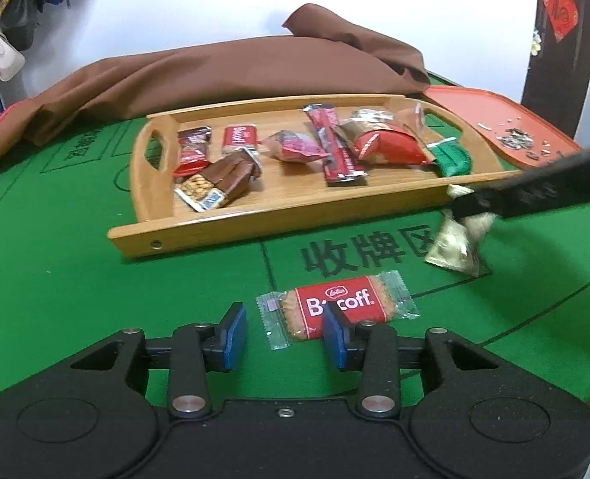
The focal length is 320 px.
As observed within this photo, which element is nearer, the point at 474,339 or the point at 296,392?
the point at 296,392

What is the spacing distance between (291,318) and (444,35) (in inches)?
49.34

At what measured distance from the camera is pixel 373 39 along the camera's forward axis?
23.70 inches

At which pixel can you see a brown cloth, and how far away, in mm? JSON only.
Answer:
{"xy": [223, 72], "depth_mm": 448}

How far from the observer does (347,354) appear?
9.8 cm

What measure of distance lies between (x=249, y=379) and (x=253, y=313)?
42 millimetres

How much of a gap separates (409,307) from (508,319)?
0.074 meters

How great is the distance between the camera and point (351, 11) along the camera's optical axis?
0.849 m

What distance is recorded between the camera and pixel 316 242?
230 mm

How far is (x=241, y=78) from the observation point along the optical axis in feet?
1.492

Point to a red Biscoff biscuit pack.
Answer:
(342, 302)

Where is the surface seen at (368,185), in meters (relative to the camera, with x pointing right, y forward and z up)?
(0.063, 0.271, 0.047)

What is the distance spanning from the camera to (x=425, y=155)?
0.290 m

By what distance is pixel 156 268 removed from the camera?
0.679ft

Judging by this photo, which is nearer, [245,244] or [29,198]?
[245,244]

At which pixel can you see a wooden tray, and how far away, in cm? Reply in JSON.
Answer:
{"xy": [244, 219], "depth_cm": 21.1}

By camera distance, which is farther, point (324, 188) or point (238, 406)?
point (324, 188)

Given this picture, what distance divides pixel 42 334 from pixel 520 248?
1.210ft

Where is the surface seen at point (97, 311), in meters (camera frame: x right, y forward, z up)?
(-0.126, 0.176, -0.047)

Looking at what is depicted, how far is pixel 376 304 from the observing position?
0.174 meters
